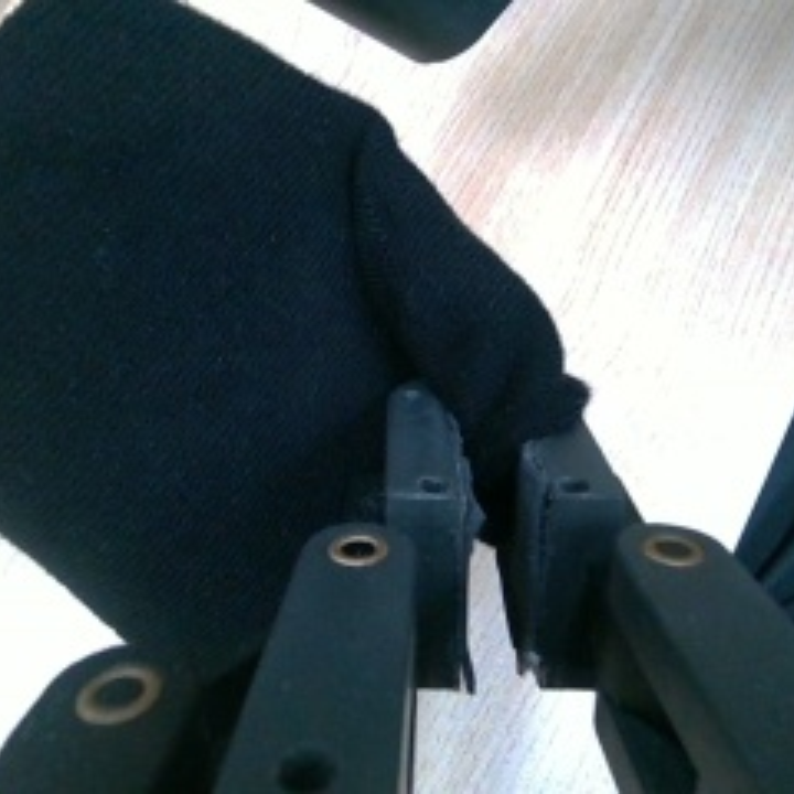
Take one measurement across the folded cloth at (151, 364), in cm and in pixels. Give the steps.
Real size: about 6.8 cm
Edge pixels: (11, 540), (361, 103)
Size in the image = sqrt((361 - 11)^2 + (540 - 103)^2) = 560 px
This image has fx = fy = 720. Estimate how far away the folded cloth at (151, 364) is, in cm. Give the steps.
Distance from the camera = focal length * real size / size in the image = 720 * 6.8 / 560 = 8.7 cm
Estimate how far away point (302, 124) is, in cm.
8.7
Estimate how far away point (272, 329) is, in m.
0.089
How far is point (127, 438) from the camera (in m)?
0.084
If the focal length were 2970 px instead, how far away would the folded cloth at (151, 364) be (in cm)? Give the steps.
Distance from the camera = focal length * real size / size in the image = 2970 * 6.8 / 560 = 36.1 cm
